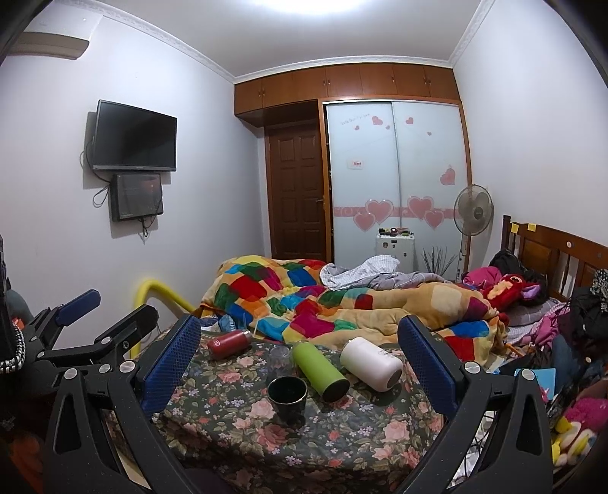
Query: What's the distance from my viewpoint to the fan near (473, 213)? Reply in plain English.
Result: It's roughly 1.471 meters from the lens.
Query: So how far away from us is the spot at pixel (260, 436) in this picture? Reply in plain English.
Result: About 0.339 meters.
Query: nearer the camera? the red bottle near (228, 343) or the green bottle near (321, 371)
Reply in plain English.
Result: The closer one is the green bottle.
Query: What is the depth value of the dark cup near (288, 397)? Reply in plain English.
Result: 0.395 meters or so.
Query: How far does the camera sit from the spot at pixel (487, 214)? Reply in plain English.
Result: About 1.449 meters.
Query: Is the gap between the camera and the floral-cloth table near (236, 422) smaller than 0.2 meters? True or false?
Result: False.
